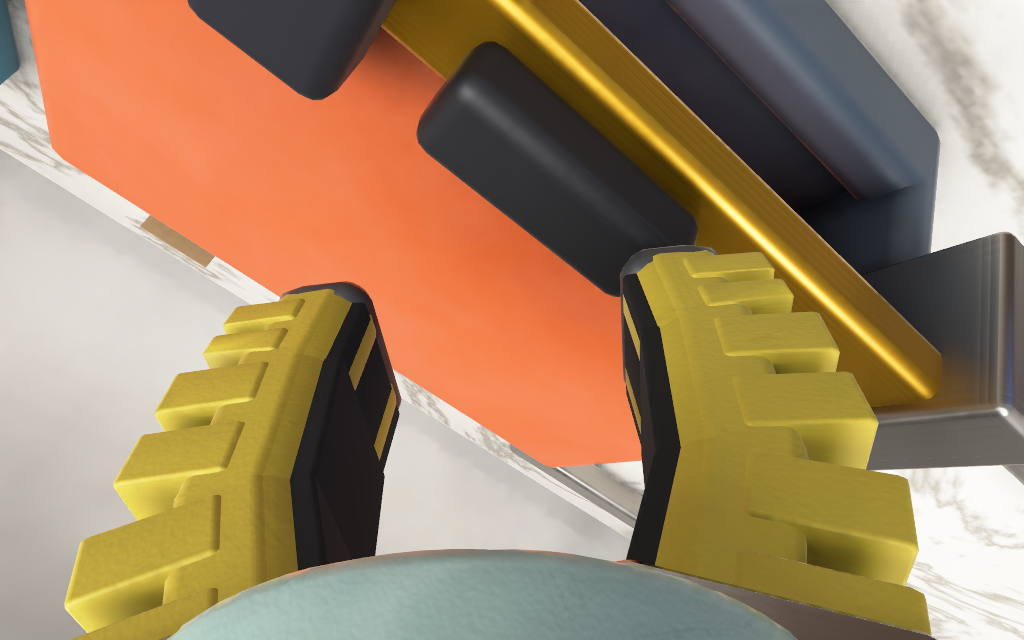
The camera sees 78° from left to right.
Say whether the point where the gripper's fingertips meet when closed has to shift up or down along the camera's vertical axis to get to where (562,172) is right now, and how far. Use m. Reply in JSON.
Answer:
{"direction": "up", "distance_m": 0.036}

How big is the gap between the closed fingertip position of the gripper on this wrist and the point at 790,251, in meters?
0.066

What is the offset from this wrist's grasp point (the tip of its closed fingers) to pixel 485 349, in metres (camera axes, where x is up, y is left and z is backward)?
(-0.002, 0.008, -0.114)

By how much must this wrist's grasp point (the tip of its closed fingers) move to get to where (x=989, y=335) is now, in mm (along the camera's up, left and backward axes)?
(5, -114, -30)

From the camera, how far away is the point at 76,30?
167 mm

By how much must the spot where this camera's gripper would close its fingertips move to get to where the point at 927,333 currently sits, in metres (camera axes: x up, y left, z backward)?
(0.005, -0.108, -0.044)

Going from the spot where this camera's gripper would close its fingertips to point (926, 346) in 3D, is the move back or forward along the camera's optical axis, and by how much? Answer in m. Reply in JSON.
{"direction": "forward", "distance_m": 0.034}

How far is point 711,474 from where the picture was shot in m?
0.070

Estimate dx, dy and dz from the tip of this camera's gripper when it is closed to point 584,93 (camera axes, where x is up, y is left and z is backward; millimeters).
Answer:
(50, -15, 2)

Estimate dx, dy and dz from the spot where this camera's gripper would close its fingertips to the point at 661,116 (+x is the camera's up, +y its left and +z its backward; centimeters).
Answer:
(4.7, -3.0, -0.2)

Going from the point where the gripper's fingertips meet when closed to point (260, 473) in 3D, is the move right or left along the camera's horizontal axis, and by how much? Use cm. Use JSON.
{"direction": "left", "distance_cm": 3.0}

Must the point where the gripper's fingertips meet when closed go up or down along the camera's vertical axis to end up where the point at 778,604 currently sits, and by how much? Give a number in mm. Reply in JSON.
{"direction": "down", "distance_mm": 16}

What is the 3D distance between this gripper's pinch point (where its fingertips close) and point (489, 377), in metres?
0.135

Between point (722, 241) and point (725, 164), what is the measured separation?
1.6cm

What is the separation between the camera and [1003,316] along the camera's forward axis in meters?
0.149

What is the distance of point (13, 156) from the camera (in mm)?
610

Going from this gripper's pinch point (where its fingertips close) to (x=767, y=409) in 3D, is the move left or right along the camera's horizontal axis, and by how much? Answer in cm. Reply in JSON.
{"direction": "right", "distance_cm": 3.3}

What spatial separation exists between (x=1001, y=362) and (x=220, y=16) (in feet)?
0.575

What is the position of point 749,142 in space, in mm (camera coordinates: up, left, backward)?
(66, -88, -235)
